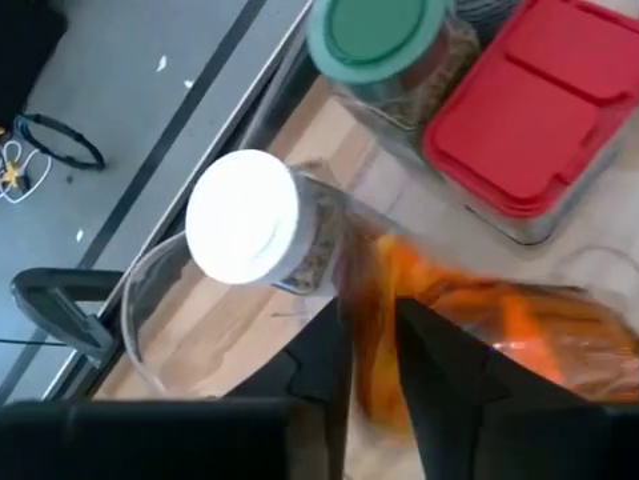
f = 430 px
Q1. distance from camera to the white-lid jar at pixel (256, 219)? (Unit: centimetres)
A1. about 13.6 cm

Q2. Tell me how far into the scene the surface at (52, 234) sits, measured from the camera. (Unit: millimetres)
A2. about 1725 mm

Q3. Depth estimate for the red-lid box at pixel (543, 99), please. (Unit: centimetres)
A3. about 12.6 cm

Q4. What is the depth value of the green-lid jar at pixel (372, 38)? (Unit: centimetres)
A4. about 12.6 cm

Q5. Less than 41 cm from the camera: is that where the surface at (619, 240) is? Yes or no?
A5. yes

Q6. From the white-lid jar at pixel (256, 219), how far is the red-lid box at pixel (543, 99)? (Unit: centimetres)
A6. about 9.5 cm

